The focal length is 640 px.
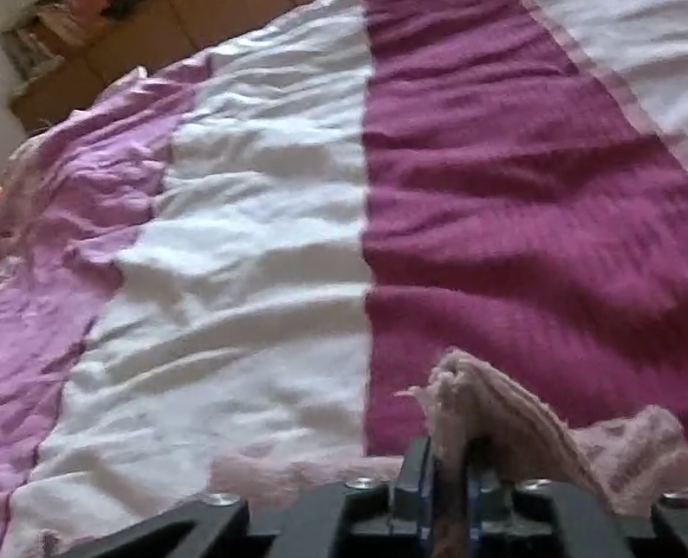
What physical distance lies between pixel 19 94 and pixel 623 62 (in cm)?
253.2

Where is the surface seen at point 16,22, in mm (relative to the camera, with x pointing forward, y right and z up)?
(2388, -1449, 1090)

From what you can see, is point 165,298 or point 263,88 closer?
point 165,298

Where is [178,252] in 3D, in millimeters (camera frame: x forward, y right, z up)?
(565, -148, 24)

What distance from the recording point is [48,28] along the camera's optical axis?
238.5 centimetres

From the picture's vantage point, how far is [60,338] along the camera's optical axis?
1.979ft

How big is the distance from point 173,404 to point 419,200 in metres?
0.20

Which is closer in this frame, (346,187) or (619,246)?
(619,246)

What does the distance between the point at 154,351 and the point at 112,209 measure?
1.374ft

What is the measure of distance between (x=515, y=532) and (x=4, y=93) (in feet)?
9.19

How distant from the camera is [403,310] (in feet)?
1.03

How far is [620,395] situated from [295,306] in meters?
0.21

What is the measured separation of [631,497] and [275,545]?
107 mm

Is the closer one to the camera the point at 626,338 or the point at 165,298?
the point at 626,338

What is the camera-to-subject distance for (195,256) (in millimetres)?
531

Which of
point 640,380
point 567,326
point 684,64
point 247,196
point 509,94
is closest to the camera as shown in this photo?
point 640,380

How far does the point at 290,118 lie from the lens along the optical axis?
2.223 feet

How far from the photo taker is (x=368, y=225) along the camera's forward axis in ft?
1.36

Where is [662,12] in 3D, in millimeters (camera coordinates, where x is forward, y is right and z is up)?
(440, 245, 217)

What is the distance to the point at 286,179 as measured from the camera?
57.6 centimetres

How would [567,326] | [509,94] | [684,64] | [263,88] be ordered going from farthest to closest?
[263,88]
[509,94]
[684,64]
[567,326]

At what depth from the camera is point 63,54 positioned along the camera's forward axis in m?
2.41

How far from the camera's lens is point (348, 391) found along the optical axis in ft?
0.97
